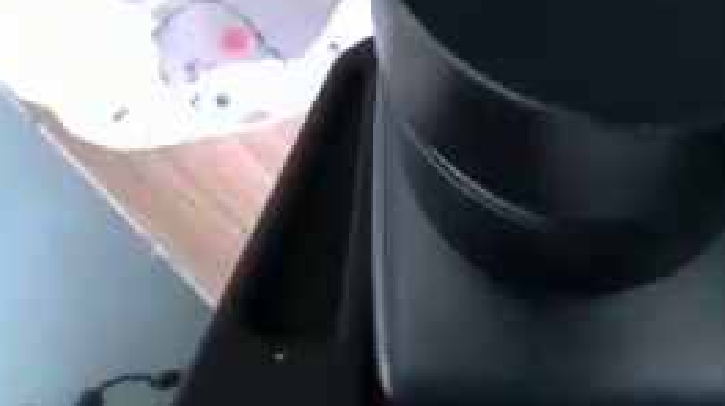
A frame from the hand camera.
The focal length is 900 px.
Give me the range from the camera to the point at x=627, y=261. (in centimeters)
6.8
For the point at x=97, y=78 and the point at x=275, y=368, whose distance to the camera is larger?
point at x=97, y=78
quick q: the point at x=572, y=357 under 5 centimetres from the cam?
No
